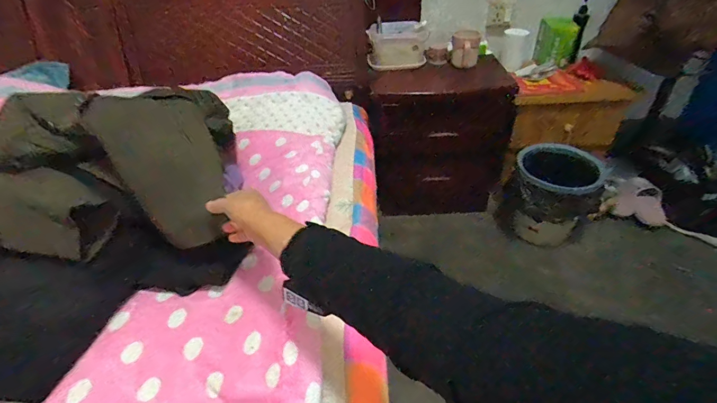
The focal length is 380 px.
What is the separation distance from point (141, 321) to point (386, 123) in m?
0.95

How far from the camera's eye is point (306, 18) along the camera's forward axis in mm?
1183

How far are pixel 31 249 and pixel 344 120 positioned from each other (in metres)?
0.75

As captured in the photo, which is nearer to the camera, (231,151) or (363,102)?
(231,151)

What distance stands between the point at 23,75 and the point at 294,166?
3.222 ft

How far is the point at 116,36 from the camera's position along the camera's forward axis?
3.868 ft

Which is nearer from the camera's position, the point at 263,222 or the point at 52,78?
the point at 263,222

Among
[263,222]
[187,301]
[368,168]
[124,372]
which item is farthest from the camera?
[368,168]

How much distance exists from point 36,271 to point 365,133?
2.768ft

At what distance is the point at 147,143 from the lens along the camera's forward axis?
62.1cm

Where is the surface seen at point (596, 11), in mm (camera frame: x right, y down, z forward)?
(704, -561, 1119)

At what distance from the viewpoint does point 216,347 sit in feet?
1.77

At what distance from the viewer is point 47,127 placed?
24.48 inches

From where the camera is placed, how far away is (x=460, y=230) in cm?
129.3

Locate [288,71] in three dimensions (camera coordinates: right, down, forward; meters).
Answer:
(-0.224, -0.416, 1.210)

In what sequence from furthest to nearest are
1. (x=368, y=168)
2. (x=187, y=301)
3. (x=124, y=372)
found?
1. (x=368, y=168)
2. (x=187, y=301)
3. (x=124, y=372)

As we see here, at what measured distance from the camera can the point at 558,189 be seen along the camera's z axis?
115.7 cm

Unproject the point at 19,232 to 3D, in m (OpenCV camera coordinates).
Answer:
(-0.502, 0.046, 0.560)

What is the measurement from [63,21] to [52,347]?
1.08m

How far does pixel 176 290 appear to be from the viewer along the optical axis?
63.9cm

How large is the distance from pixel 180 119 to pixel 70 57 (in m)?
0.84

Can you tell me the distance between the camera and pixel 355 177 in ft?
3.10
